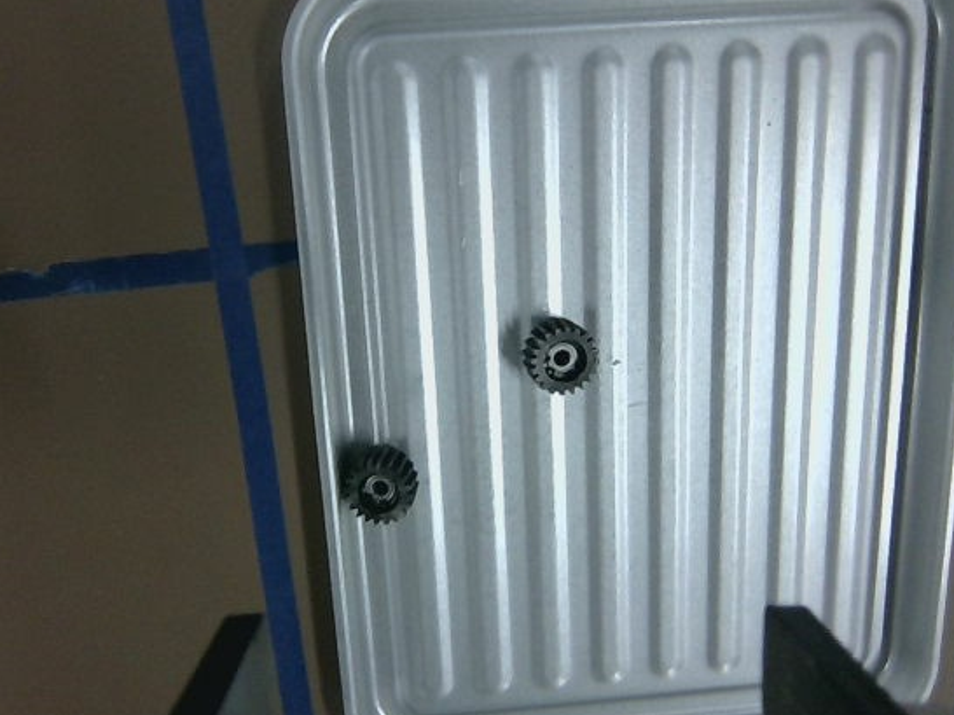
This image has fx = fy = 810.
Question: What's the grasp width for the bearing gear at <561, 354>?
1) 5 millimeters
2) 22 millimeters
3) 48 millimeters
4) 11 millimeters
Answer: 2

